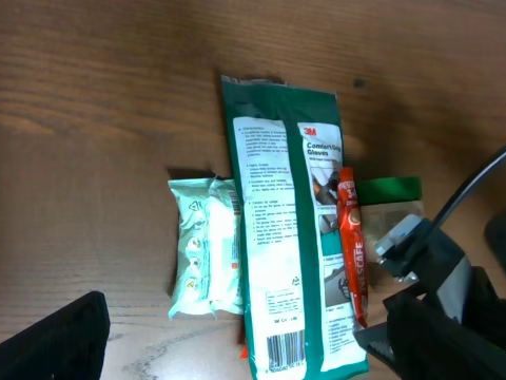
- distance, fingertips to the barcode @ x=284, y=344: 222 millimetres
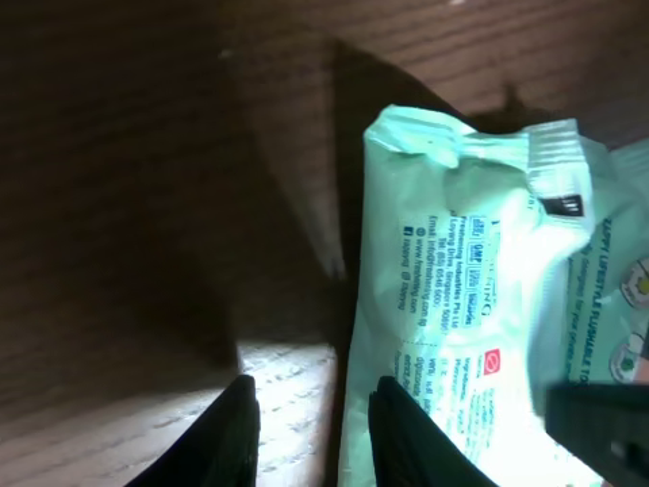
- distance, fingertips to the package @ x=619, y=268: 74 millimetres
